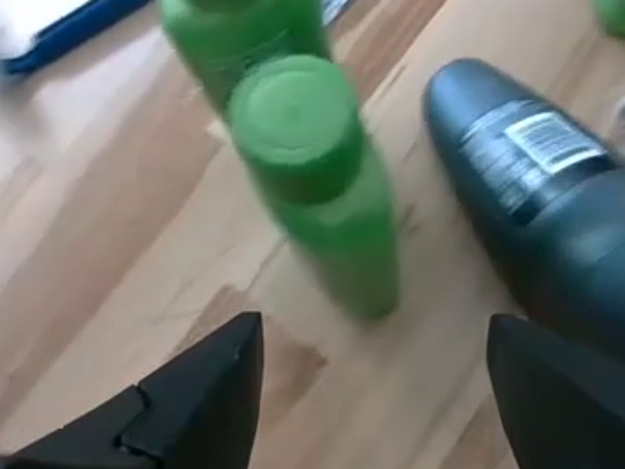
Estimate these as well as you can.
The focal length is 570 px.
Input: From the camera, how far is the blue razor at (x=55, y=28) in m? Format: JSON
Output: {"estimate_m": 0.230}
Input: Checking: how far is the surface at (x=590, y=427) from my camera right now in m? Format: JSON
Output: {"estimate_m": 0.068}
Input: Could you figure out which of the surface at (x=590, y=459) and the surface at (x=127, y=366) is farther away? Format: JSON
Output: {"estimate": "surface at (x=127, y=366)"}
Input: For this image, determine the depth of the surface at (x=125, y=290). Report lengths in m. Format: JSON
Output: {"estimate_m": 0.196}
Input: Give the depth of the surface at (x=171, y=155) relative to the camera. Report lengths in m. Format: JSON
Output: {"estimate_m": 0.209}
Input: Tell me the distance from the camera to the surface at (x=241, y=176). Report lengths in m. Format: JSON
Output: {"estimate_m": 0.202}
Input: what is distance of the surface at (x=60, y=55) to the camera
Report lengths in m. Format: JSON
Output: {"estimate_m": 0.232}
